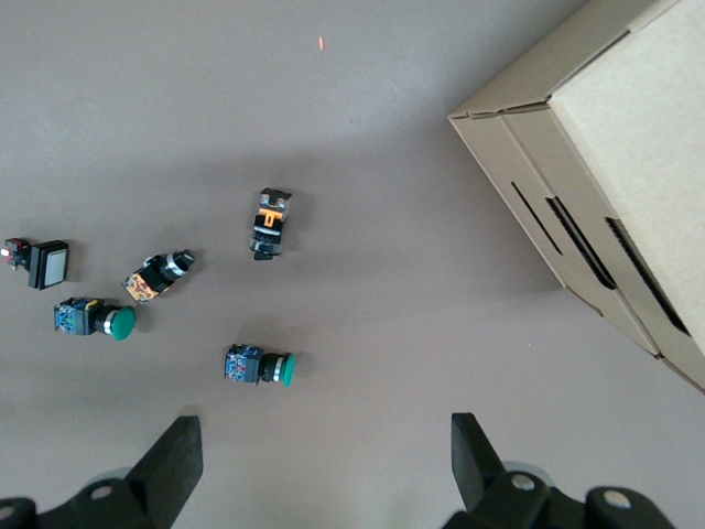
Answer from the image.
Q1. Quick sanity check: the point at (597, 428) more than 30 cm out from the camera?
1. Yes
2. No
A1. 1

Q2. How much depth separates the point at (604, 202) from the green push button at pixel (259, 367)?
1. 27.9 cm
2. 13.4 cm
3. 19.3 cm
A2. 1

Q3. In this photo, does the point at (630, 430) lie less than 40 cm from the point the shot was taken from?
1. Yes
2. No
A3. 2

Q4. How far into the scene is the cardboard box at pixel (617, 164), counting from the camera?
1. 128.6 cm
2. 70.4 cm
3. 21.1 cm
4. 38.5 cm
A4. 3

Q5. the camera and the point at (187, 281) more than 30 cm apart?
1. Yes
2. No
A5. 1

